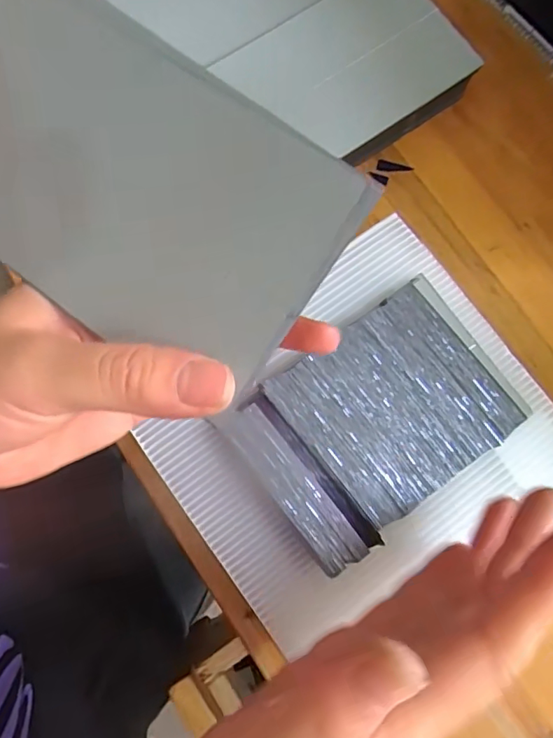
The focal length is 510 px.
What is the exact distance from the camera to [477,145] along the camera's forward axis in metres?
0.275

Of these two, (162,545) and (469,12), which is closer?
(469,12)

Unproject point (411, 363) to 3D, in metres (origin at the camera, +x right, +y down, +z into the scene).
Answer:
(0.059, -0.003, 0.225)

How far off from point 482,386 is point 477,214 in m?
0.100

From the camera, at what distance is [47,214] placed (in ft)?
0.522

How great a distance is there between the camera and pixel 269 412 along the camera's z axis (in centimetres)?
21.9

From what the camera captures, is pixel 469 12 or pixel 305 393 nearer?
pixel 305 393

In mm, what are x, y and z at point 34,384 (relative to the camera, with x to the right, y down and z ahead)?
(-66, 4, 139)

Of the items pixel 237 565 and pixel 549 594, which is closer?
pixel 549 594

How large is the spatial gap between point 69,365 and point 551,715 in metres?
0.254

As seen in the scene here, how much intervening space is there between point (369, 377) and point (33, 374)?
135 mm

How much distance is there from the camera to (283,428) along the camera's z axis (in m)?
0.218

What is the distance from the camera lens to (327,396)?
221mm

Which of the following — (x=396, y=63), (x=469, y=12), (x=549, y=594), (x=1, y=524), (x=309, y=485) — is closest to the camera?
(x=549, y=594)

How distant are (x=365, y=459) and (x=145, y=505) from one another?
0.302m

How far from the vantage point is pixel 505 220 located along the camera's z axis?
0.269 m

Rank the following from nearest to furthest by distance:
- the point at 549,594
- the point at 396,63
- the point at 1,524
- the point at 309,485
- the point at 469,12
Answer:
1. the point at 549,594
2. the point at 309,485
3. the point at 396,63
4. the point at 469,12
5. the point at 1,524

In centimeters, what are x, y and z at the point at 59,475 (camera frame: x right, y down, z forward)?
(-19.3, 9.5, 45.4)

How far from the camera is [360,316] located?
0.757 feet

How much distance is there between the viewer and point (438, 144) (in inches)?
10.81

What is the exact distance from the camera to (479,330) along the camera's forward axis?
0.234 meters

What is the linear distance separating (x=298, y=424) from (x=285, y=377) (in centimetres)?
2.1

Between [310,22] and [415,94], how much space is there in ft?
0.225
